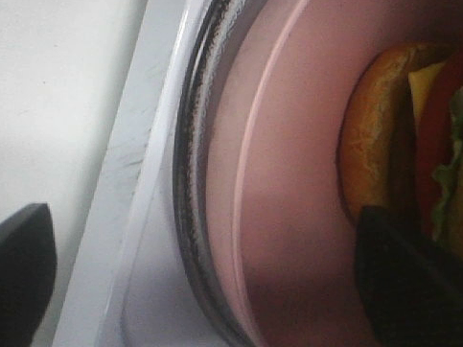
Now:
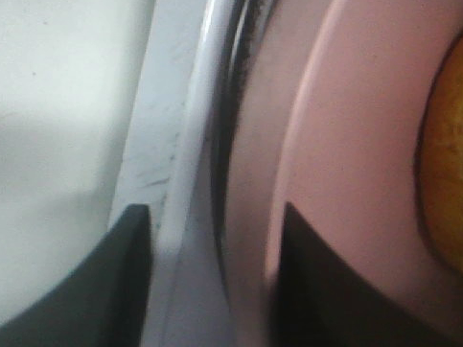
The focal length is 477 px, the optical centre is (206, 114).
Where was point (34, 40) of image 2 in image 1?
[45, 58]
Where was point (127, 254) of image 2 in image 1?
on the gripper
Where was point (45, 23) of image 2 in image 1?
[55, 45]
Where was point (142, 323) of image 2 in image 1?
on the gripper
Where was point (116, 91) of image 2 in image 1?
[105, 99]
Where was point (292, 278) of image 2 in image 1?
on the gripper
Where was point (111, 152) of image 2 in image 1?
[99, 147]
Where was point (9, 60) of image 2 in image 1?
[26, 72]
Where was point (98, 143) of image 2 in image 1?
[89, 139]
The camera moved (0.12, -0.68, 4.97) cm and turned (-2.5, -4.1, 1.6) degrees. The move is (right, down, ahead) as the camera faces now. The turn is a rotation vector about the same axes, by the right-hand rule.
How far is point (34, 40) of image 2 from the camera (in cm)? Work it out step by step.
Same point in image 1: (45, 58)
Lens distortion: small
With the camera's turn undone = (45, 58) rotated by (2.5, 4.1, -1.6) degrees = (80, 42)
Parallax in x = 80 − 34 = 46 px
Pixels from centre = 80 − 206 = -126 px
Depth = (focal length × move right − pixels from centre × move ahead) ÷ parallax = (477 × 0.12 − (-126) × 4.97) ÷ 46 = (57.24 − (-626.22)) ÷ 46 = 683.46 ÷ 46 = 14.9 cm
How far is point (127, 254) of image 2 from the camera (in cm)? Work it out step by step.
Same point in image 1: it moves with the camera, so can't triangulate
Depth ≈ 9.0 cm
